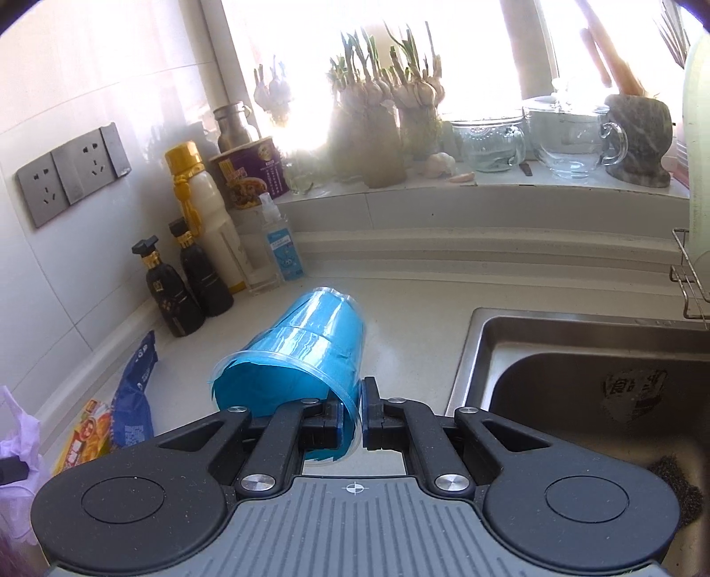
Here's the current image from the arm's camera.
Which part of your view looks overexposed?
The window at the top

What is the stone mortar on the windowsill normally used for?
Crushing or grinding ingredients

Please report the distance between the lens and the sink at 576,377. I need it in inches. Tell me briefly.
Approximately 11.2 in.

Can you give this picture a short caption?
Gripper holding a blue cup by a sink

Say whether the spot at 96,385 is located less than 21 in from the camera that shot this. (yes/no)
yes

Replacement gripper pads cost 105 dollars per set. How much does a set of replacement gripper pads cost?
105 dollars

